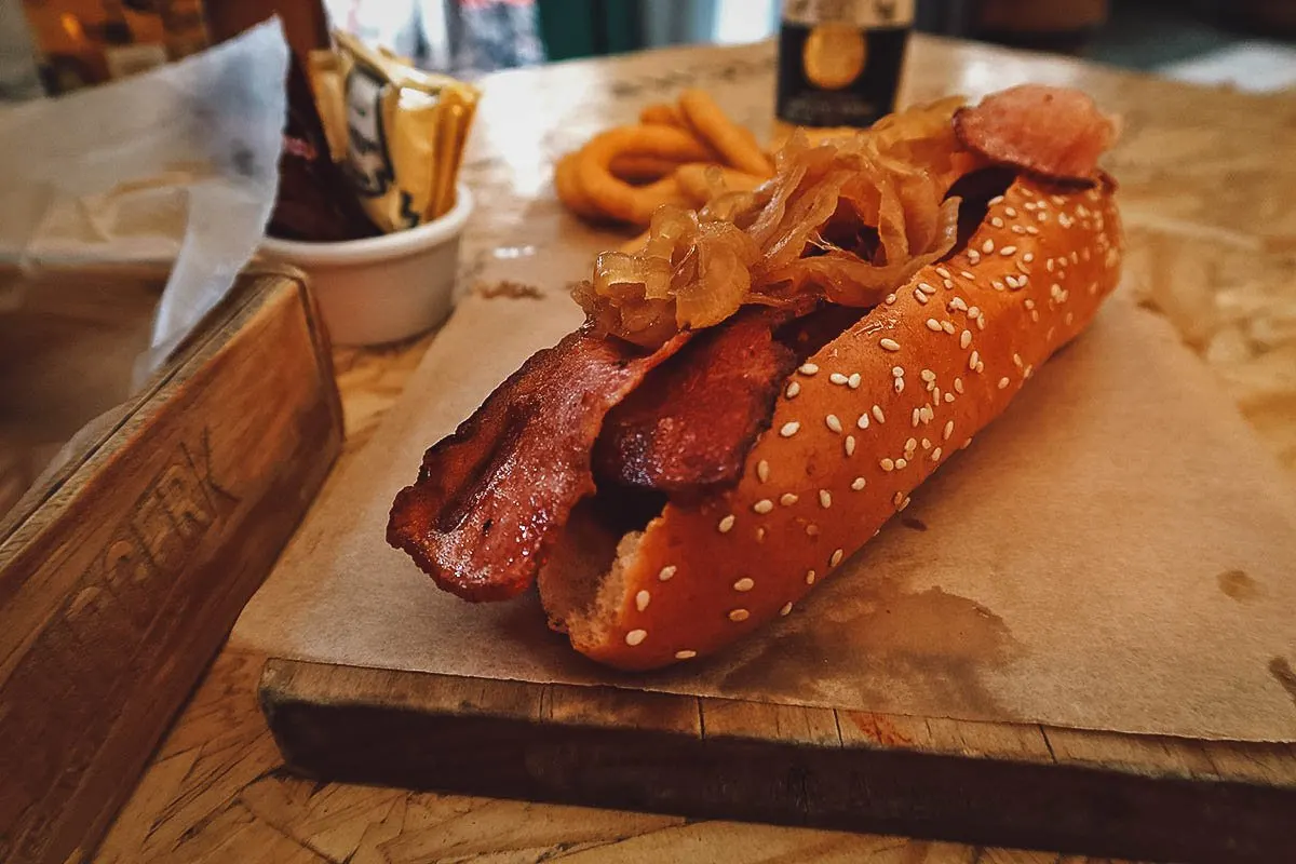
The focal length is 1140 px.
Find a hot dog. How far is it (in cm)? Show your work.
Position in the image: (777, 377)
Opposite edges: (460, 595), (1114, 134)
Span in the image = sqrt((1114 - 460)**2 + (595 - 134)**2) = 800 px
Physical span ~ 17.9 cm
Depth = focal length * physical span / span in the image = 1140 * 17.9 / 800 = 25.5 cm
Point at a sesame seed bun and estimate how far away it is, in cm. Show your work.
Position in the image: (847, 440)
Opposite edges: (585, 653), (1115, 206)
Span in the image = sqrt((1115 - 585)**2 + (653 - 206)**2) = 693 px
Physical span ~ 15.6 cm
Depth = focal length * physical span / span in the image = 1140 * 15.6 / 693 = 25.7 cm
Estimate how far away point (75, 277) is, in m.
0.313
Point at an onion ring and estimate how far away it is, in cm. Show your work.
Position in the image: (623, 192)
Opposite edges: (581, 190), (700, 143)
Span in the image = sqrt((700 - 581)**2 + (190 - 143)**2) = 128 px
Physical span ~ 5.0 cm
Depth = focal length * physical span / span in the image = 1140 * 5.0 / 128 = 44.5 cm
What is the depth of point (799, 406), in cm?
24.7
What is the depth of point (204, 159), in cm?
33.4
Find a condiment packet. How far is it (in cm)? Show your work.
Position in the image: (394, 130)
Opposite edges: (342, 34), (439, 215)
Span in the image = sqrt((439 - 342)**2 + (215 - 34)**2) = 205 px
Physical span ~ 6.5 cm
Depth = focal length * physical span / span in the image = 1140 * 6.5 / 205 = 36.1 cm
